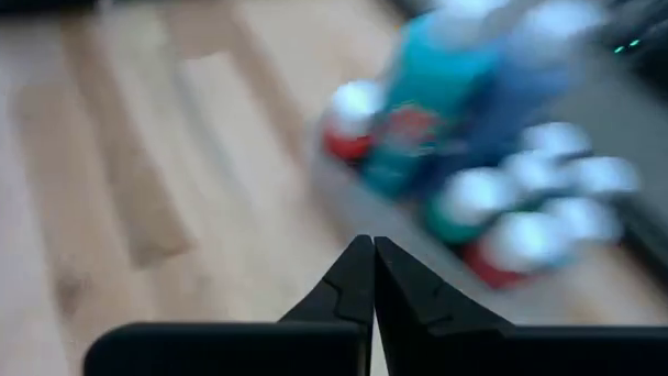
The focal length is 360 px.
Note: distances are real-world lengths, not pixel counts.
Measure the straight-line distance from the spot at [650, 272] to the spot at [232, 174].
Approximately 363 millimetres.
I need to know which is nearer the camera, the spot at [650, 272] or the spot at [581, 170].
The spot at [581, 170].
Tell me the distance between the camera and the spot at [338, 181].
Approximately 292 millimetres.
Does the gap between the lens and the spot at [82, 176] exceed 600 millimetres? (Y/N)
N.
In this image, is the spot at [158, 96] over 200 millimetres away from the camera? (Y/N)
Y.
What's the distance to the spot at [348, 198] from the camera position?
Approximately 285 millimetres.
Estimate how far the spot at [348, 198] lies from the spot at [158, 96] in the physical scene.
Approximately 185 millimetres.
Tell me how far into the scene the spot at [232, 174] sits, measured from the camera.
Approximately 278 millimetres.
